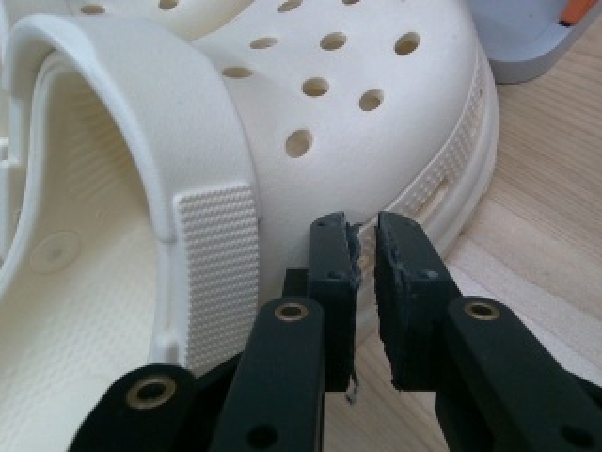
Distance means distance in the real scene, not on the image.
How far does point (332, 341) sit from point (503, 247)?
9.9cm

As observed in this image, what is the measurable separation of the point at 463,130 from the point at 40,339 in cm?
15.4

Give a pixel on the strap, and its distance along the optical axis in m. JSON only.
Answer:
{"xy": [217, 262], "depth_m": 0.081}

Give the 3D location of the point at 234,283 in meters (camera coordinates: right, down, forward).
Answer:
(-0.012, 0.011, 0.078)

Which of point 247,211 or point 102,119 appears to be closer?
point 247,211

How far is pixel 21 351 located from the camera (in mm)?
140

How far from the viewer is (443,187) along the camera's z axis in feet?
0.410

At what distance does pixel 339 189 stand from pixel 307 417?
0.187ft

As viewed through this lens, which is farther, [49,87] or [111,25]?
[49,87]

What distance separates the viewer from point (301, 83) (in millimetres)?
113

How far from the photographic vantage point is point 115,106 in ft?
0.240

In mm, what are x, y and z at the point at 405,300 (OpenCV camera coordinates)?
(19, 14, 74)

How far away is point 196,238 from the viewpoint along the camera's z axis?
77 millimetres

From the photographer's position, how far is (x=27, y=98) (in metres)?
0.109

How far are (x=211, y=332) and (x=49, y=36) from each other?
0.065 meters

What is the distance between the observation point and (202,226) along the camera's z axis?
7.7 centimetres

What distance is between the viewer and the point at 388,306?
0.276ft

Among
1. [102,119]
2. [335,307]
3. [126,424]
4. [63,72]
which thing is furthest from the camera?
[102,119]
